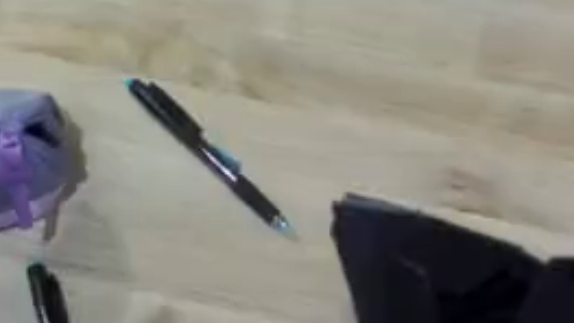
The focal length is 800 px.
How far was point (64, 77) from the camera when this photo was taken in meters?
0.513

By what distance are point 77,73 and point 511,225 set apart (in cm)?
29.2

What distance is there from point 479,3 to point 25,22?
30.6cm

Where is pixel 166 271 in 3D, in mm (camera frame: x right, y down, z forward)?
(-74, 68, 489)

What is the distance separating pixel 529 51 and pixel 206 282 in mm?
263

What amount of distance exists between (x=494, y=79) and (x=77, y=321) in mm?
310

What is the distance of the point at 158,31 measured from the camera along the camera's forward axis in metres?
0.531

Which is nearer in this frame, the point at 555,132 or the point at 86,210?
the point at 86,210

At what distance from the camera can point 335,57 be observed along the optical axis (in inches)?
21.32

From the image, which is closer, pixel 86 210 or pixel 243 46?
pixel 86 210

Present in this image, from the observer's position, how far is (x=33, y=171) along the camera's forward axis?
1.394ft

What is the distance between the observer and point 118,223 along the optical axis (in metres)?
0.492

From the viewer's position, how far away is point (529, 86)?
0.554 m

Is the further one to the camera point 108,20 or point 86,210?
point 108,20

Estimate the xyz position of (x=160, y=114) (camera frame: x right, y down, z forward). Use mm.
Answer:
(-81, -30, 507)

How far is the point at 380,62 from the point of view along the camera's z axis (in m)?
0.545

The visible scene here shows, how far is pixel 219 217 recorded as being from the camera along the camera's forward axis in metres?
0.502

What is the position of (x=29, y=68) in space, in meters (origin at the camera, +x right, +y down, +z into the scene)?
(-0.170, -0.062, 0.511)

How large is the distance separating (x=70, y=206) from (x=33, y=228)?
0.027 m

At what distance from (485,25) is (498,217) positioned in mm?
130

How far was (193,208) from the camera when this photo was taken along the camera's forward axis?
1.645 feet
